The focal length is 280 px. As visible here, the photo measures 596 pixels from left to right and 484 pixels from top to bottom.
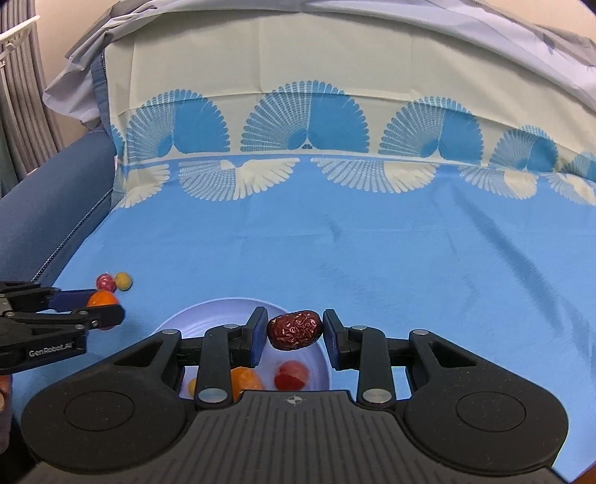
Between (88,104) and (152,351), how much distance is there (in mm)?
802

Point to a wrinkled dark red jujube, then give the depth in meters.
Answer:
[295, 331], 0.131 meters

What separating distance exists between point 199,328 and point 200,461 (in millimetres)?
273

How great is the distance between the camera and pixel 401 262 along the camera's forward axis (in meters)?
0.351

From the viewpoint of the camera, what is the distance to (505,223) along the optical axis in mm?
383

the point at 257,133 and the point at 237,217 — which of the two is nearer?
the point at 237,217

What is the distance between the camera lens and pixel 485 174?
50.5cm

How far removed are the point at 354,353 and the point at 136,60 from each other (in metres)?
0.722

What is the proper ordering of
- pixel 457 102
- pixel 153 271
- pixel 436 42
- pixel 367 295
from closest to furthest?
pixel 367 295 < pixel 153 271 < pixel 436 42 < pixel 457 102

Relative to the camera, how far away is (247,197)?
0.499 m

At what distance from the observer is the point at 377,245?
379 mm

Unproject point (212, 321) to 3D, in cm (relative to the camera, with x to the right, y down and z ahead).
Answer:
(-9.4, 8.0, 29.5)

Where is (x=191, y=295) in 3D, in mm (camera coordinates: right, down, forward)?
(-136, 59, 339)

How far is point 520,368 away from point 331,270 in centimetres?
26.8

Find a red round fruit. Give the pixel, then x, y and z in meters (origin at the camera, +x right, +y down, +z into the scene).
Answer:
[291, 375], at (-0.004, 0.110, 0.226)

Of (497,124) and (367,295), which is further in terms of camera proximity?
(497,124)

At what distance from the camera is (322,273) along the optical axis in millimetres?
351

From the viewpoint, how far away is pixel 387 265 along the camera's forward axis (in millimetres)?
351

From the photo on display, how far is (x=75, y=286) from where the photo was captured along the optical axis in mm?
347
